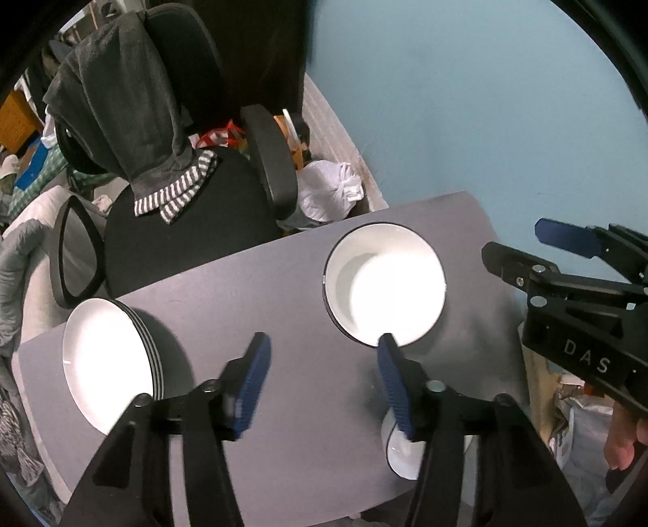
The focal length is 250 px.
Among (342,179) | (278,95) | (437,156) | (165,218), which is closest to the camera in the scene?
(437,156)

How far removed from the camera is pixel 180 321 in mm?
249

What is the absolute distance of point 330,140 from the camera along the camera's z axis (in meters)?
0.80

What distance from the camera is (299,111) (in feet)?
3.08

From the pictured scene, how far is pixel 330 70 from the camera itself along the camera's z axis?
0.57 metres

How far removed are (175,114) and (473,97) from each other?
591mm

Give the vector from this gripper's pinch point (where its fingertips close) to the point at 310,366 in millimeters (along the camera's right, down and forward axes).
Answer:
(-13, 66, 126)

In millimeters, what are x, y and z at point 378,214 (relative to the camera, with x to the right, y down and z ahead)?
(71, -74, 307)

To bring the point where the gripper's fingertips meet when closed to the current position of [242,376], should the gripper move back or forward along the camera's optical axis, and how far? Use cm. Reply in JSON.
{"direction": "back", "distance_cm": 5.0}

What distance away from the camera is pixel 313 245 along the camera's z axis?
0.29 metres

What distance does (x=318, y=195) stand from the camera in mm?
704

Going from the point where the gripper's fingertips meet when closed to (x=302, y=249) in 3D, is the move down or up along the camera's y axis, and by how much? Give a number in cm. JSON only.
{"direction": "up", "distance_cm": 6.2}

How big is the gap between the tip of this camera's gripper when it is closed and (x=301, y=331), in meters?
0.14

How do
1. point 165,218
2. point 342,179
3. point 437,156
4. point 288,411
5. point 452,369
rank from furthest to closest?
1. point 342,179
2. point 165,218
3. point 437,156
4. point 452,369
5. point 288,411

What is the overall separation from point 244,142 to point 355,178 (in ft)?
1.32

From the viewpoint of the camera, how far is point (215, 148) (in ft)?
1.80

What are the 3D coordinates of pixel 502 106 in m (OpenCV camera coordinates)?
(0.242, -0.225, 0.211)

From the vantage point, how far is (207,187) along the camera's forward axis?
0.53 meters

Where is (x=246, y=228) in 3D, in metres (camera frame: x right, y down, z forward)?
(-0.167, -0.097, 0.518)

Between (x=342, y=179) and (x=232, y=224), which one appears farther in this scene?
(x=342, y=179)

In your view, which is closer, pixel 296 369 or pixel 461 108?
pixel 296 369

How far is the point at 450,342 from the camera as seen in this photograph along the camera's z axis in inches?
11.00

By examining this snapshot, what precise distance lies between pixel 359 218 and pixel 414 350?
6.89 inches

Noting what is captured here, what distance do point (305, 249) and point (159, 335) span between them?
204 mm

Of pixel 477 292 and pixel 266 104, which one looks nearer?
pixel 477 292

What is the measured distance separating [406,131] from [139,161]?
632 mm

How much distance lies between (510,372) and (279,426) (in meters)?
0.34
